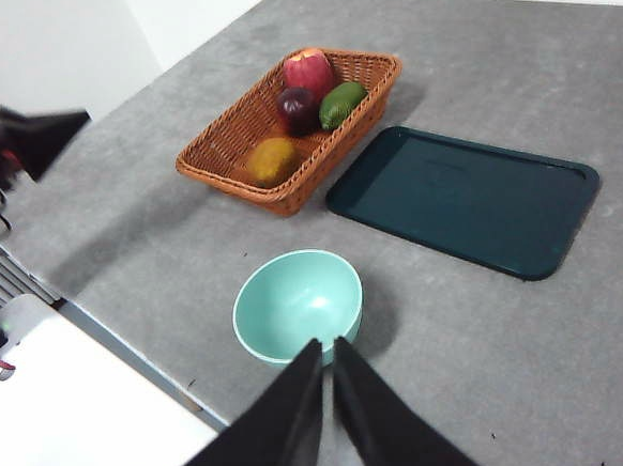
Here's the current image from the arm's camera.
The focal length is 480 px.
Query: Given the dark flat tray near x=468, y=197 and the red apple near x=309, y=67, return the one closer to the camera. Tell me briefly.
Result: The dark flat tray is nearer.
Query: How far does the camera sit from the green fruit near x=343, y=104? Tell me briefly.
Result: The green fruit near x=343, y=104 sits about 0.616 m away.
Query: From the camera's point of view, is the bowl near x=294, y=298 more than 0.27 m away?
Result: Yes
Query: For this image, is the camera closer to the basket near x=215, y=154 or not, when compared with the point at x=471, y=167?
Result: No
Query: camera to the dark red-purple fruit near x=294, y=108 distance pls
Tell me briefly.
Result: The depth is 0.635 m.
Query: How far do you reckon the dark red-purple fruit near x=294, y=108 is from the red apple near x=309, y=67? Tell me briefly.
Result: My estimate is 0.074 m.
